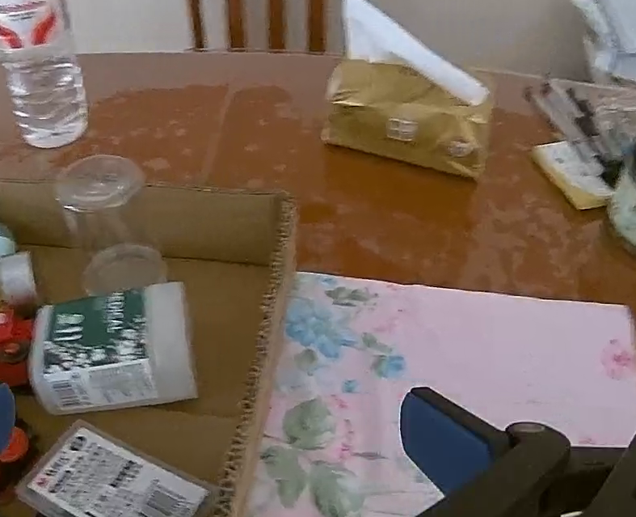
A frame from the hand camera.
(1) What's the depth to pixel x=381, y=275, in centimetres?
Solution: 41.3
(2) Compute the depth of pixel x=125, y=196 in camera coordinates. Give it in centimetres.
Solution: 30.9
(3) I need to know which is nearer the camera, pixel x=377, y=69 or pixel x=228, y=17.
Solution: pixel x=377, y=69
